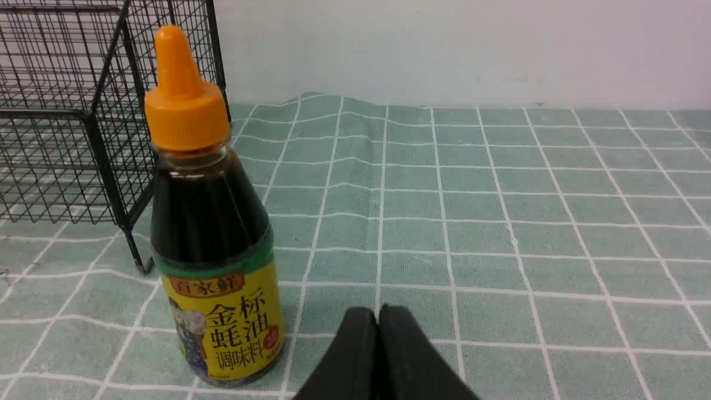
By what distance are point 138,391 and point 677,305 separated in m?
0.328

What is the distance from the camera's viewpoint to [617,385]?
294 millimetres

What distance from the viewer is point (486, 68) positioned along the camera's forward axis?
1.817ft

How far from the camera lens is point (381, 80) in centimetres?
56.9

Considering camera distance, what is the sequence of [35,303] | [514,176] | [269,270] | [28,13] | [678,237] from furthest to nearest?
[28,13]
[514,176]
[678,237]
[35,303]
[269,270]

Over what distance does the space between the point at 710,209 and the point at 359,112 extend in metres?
0.320

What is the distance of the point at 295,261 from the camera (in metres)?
0.380

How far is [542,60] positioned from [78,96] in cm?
48.0

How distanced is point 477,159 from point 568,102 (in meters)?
0.152

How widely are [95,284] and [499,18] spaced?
42.0 centimetres

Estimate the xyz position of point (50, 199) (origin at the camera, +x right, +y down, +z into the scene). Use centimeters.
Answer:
(-24.2, 0.0, 43.4)

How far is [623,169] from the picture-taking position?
0.476m

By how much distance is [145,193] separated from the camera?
14.59 inches

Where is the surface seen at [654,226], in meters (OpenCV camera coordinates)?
(0.226, 0.020, 0.409)

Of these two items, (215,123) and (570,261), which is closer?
(215,123)

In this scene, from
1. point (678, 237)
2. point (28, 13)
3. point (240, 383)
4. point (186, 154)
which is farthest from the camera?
point (28, 13)

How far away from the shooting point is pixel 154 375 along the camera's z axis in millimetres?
302

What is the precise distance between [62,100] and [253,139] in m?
0.197

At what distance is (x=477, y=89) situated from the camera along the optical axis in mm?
568

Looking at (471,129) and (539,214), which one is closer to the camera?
(539,214)

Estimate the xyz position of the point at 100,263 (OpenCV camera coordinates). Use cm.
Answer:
(-17.6, 4.4, 37.7)

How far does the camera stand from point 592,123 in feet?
1.783
